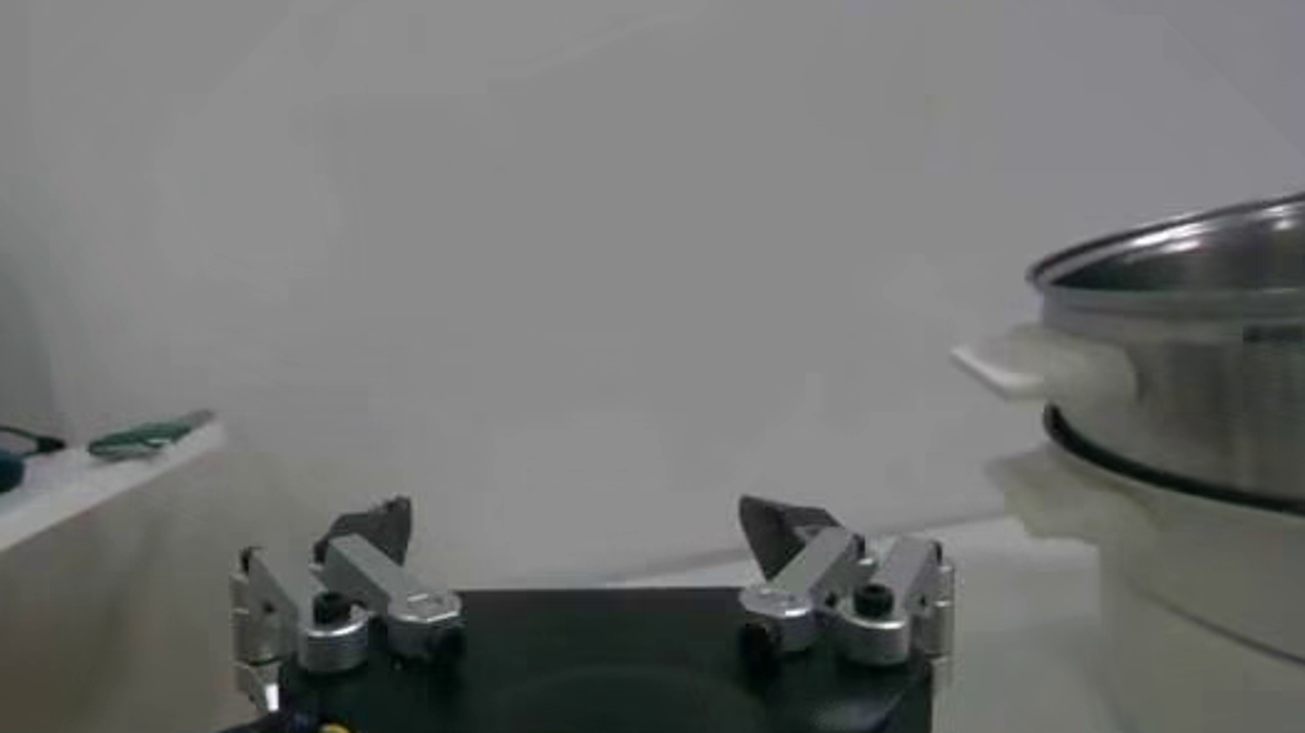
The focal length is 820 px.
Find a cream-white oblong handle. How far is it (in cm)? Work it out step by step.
Location: (1042, 366)
Endpoints: (952, 356), (1133, 370)
Size in pixels = √((1133 - 952)² + (370 - 356)²) = 182 px
Actual size ≈ 7.5 cm
Depth = focal length · actual size / size in pixels = 820 · 7.5 / 182 = 33.8 cm
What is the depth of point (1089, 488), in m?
0.325
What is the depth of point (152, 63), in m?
0.727
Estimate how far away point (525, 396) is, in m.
0.695
